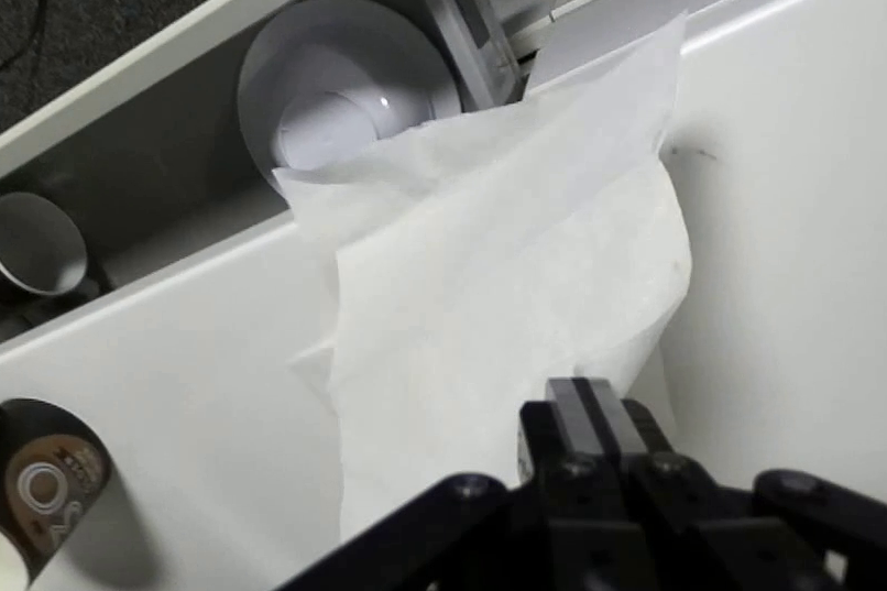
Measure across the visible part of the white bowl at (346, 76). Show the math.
Real size ≈ 14.9 cm
Edge pixels: (238, 116), (427, 36)
Size in the image = √((427 − 238)² + (116 − 36)²) = 205 px
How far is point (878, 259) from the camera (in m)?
0.32
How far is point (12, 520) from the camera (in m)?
0.42
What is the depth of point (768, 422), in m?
0.38
